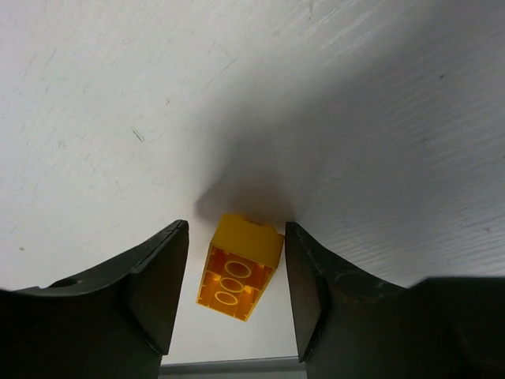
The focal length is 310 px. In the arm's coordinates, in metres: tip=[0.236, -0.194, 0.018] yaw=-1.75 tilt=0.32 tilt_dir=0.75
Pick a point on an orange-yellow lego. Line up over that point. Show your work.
Orange-yellow lego: pixel (245, 250)
Spot straight below the gripper: (235, 227)
Error right in the picture ≈ 0.009 m
Error up in the picture ≈ 0.002 m
Picture right, in the arm's axes = (cos(yaw), sin(yaw)) = (cos(-1.75), sin(-1.75)) = (-0.178, -0.984)
Picture up, in the arm's axes = (-sin(yaw), cos(yaw)) = (0.984, -0.178)
Move = error right × picture right + error up × picture up = 0.009 × (-0.178, -0.984) + 0.002 × (0.984, -0.178) = (0.000, -0.009) m
New position = tip + move = (0.236, -0.194) + (0.000, -0.009) = (0.236, -0.203) m
Distance to move = √(0.000² + (-0.009)²) = 0.009 m
Already lined up (within 0.02 m)? 0.009 < 0.02, so yes
